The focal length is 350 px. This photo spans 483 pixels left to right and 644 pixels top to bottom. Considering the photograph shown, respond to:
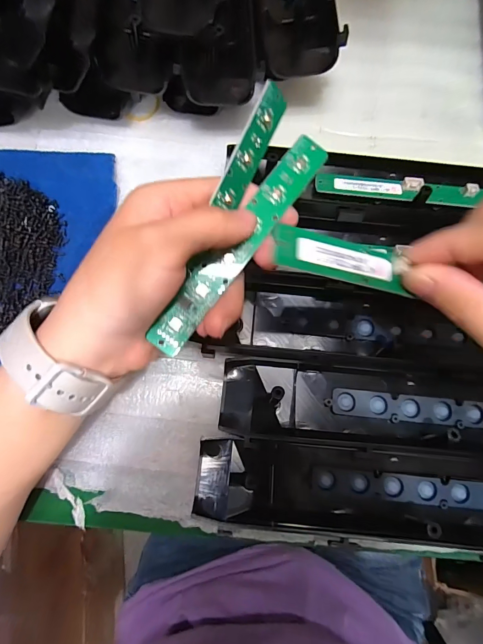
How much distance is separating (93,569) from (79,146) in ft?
2.897

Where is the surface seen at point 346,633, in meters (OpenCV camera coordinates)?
(0.091, 0.271, 0.305)

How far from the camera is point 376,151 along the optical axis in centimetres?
27.8

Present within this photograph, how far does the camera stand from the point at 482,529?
0.228 metres

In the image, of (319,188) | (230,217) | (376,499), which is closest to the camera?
(230,217)

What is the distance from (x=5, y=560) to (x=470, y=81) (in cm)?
73.1

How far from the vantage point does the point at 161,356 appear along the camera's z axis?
24.0 centimetres

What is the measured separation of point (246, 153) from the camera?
17.6 centimetres

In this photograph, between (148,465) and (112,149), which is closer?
(148,465)

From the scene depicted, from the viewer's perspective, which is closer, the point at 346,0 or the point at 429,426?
the point at 429,426

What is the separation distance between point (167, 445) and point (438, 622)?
1.020 metres

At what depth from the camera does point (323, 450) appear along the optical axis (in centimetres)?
23.2

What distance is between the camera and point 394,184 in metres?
0.262

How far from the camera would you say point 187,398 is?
0.239m

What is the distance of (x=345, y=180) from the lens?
0.860ft

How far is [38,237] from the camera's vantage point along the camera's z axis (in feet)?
0.823

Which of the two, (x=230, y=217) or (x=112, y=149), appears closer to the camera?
(x=230, y=217)

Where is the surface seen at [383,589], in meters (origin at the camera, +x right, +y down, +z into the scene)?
(0.155, 0.291, 0.382)

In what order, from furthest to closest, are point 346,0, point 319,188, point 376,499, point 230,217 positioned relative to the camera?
point 346,0 > point 319,188 > point 376,499 > point 230,217

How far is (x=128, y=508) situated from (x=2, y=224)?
0.212 m

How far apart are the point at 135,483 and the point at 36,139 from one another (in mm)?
268

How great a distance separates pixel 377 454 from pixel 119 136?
11.79 inches

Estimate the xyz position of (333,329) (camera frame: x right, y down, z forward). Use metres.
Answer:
(0.066, 0.005, 0.249)
